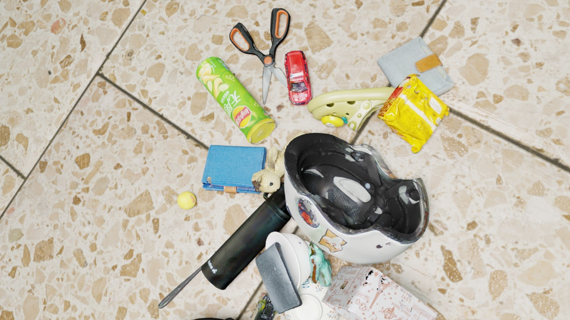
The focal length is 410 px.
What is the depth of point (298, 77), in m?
0.858
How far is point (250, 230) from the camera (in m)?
0.810
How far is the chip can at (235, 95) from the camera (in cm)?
90.2
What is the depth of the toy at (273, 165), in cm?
83.4
